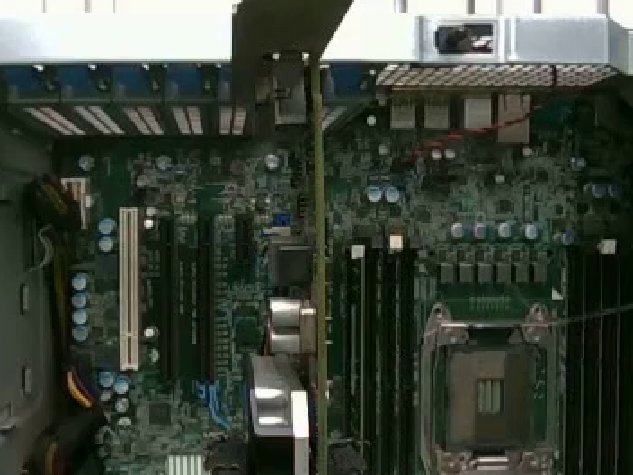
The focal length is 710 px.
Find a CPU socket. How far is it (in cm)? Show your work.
Pixel: (488, 403)
Endpoints: (421, 394), (556, 394)
Apparent span = 556 − 421 = 135 px
Actual span ≈ 7.6 cm
Distance = focal length × actual span / apparent span = 710 × 7.6 / 135 = 40.0 cm
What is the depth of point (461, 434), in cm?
38.9
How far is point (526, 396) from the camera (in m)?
0.390
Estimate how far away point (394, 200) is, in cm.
38.4
